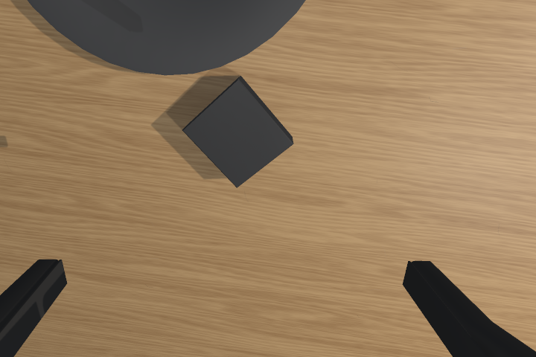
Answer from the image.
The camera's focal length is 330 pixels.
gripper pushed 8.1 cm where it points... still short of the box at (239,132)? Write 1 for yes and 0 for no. 1
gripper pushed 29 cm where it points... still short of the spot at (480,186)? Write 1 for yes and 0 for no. 0
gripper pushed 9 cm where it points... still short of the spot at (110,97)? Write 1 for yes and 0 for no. 1
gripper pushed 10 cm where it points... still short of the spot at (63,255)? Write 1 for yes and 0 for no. 1
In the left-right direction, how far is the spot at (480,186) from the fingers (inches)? right 8.1
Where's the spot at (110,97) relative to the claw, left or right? left
